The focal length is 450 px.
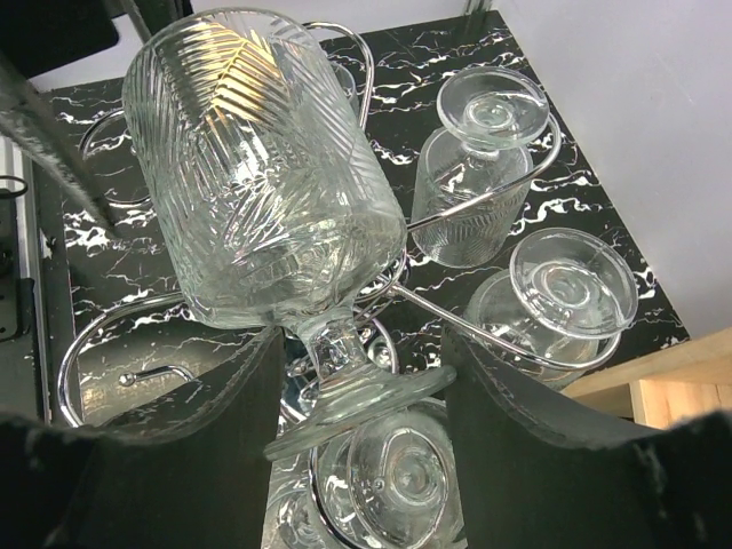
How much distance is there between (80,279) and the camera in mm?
527

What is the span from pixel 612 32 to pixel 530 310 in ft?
1.719

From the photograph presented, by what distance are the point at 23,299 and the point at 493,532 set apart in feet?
1.953

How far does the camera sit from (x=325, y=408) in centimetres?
11.0

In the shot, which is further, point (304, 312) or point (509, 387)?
point (304, 312)

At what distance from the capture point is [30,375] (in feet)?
1.579

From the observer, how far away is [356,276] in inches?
4.76

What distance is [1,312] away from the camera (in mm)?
494

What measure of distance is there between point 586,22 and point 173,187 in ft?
2.118

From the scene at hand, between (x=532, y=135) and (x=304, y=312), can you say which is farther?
(x=532, y=135)

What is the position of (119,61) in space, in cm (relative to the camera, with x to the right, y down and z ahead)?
(-36.9, -32.0, 65.0)

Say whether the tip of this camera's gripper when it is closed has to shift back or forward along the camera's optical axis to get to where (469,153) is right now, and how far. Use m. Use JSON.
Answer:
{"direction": "forward", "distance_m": 0.091}

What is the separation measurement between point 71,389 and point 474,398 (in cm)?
52.8

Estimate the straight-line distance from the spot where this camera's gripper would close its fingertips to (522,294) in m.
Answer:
0.079

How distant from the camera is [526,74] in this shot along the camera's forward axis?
70.1cm

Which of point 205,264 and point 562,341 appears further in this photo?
point 562,341

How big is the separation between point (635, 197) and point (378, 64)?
41.6 centimetres

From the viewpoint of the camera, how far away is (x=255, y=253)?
0.105 m

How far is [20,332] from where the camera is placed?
493mm

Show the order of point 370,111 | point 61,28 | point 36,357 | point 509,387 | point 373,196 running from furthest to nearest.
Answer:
point 370,111 → point 36,357 → point 61,28 → point 373,196 → point 509,387

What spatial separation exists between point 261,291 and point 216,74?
5.6 cm

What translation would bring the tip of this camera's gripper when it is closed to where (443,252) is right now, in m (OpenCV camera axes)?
(0.051, -0.038, 0.155)

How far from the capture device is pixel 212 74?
0.113 meters

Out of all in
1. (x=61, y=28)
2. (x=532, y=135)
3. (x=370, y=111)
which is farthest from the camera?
(x=370, y=111)

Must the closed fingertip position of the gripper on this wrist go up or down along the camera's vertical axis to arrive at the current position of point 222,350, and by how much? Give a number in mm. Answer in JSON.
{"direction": "down", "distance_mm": 62}

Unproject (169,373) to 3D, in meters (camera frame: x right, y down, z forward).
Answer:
(-0.223, 0.104, 0.495)

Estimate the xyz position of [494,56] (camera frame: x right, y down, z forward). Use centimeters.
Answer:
(19.8, -35.6, 71.0)
